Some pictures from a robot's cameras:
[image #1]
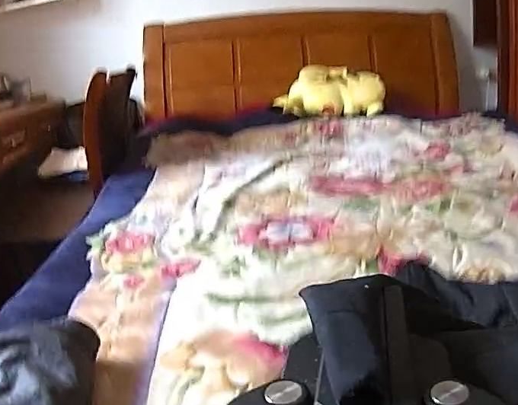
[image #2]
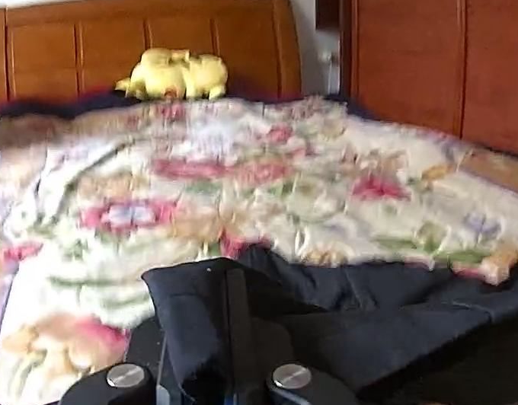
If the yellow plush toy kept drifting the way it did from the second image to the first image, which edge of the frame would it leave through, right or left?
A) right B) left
A
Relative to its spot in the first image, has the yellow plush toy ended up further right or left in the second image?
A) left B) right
A
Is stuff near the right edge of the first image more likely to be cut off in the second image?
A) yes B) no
B
